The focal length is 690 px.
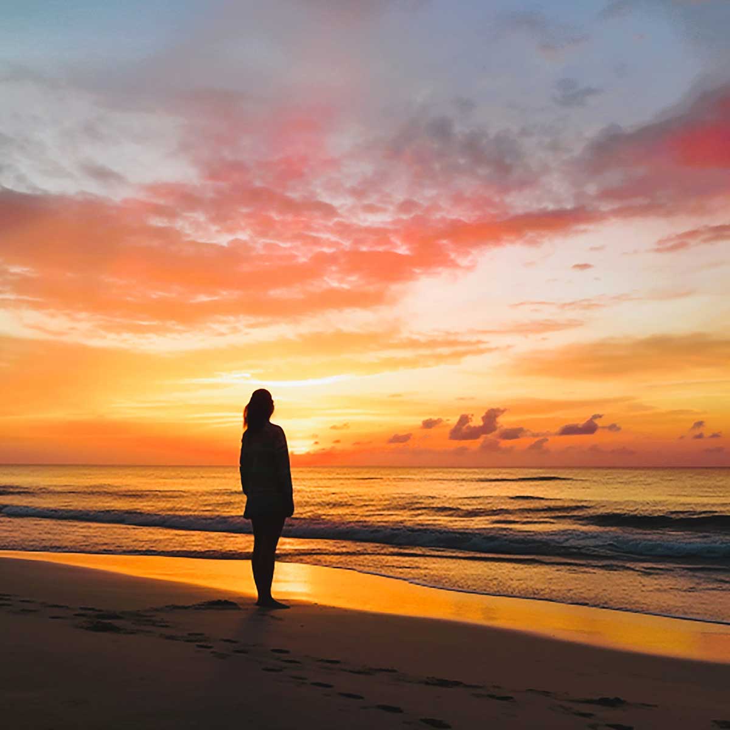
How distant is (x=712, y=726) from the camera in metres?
4.34

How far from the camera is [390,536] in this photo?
20.6 meters

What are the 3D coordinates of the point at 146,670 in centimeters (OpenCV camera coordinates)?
(-136, 190, 429)

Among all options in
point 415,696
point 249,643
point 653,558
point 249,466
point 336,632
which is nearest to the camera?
point 415,696

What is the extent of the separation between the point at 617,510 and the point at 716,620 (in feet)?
82.9

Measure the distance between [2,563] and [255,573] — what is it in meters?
5.75

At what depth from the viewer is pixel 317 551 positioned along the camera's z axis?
16703 millimetres

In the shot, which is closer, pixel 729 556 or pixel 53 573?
pixel 53 573

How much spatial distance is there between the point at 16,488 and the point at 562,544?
49.8 meters

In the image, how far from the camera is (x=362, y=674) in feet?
15.8

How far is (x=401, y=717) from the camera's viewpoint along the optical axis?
3.66m

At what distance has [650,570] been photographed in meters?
14.2

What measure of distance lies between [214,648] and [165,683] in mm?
1299

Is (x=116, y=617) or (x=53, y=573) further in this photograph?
(x=53, y=573)

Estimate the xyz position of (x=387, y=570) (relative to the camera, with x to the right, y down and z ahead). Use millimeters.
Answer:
(441, 4077, 13695)

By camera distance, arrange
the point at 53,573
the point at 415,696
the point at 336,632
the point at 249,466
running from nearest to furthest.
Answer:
the point at 415,696
the point at 336,632
the point at 249,466
the point at 53,573

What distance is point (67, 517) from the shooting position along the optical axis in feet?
90.6

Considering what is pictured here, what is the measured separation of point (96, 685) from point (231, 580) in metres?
7.87

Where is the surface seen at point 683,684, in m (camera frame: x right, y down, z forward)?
(2.60, 2.61, 5.64)

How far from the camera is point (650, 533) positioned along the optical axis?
75.7 feet

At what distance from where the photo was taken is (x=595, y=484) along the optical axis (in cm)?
6219

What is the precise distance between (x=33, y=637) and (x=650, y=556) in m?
15.3

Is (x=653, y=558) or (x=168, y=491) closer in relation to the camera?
(x=653, y=558)
